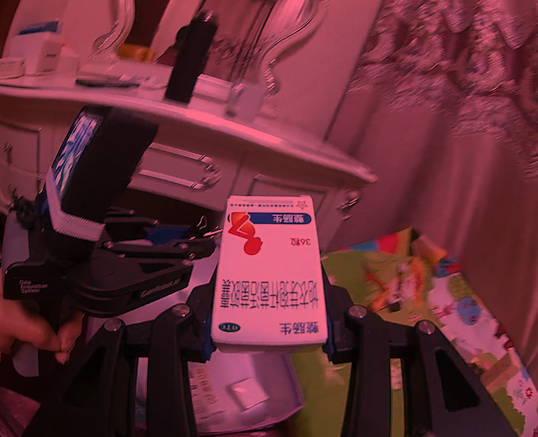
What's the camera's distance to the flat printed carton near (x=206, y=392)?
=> 27.3 cm.
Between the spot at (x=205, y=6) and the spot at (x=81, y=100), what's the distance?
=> About 354.2 cm apart.
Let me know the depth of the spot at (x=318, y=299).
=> About 8.9 cm from the camera.
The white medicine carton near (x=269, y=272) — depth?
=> It's roughly 9.6 cm from the lens.
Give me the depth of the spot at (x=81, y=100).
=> Roughly 30.6 cm.
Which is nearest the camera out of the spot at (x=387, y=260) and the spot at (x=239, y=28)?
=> Looks like the spot at (x=387, y=260).
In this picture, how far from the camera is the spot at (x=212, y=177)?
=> About 50.3 cm from the camera.
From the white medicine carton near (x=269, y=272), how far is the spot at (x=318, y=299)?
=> 2.3 cm
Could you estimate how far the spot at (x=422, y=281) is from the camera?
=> Around 50.6 cm.
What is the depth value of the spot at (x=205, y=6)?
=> Looks like 233.3 cm.
